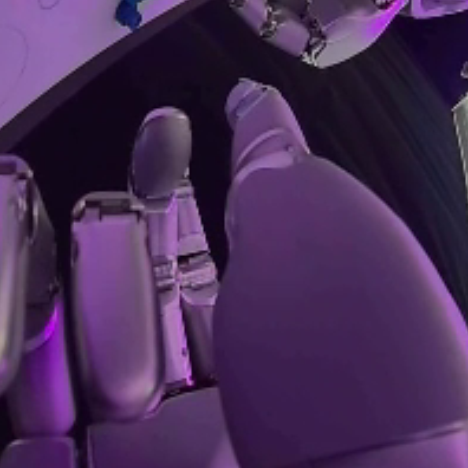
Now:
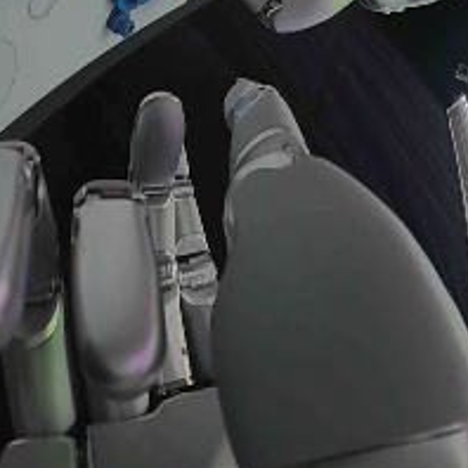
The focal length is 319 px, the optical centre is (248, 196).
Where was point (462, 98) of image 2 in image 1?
[467, 95]
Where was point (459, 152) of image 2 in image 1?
[464, 149]
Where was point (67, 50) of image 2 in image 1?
[76, 41]
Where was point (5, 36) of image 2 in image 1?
[17, 25]
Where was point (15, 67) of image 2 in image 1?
[25, 56]
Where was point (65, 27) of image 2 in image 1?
[74, 17]
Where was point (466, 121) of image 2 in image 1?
out of view
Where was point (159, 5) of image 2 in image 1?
out of view
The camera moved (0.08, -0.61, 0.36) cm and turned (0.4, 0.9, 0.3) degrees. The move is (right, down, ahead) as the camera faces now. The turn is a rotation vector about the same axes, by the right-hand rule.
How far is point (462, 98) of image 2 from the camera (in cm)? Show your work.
Same point in image 1: (467, 95)
Lens distortion: too large to triangulate
Depth by eye ≈ 297.1 cm
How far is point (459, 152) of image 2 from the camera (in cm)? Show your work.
Same point in image 1: (464, 149)
Lens distortion: too large to triangulate
Depth by eye ≈ 272.3 cm
